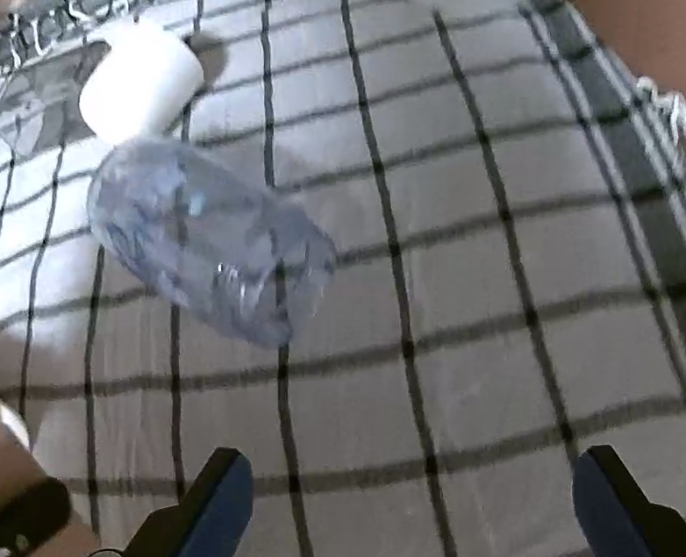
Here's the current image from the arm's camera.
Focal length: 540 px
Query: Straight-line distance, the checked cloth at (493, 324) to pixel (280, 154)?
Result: ~16.0cm
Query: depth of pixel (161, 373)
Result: ~26.2cm
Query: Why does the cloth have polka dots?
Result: It doesn't have polka dots; it has a grid of dark lines.
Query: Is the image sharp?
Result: No, slightly blurry and grainy.
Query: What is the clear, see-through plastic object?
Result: Bottle
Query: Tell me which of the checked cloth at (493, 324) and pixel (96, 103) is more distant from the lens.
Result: pixel (96, 103)
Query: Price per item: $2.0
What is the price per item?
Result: The price per item is $2.0.
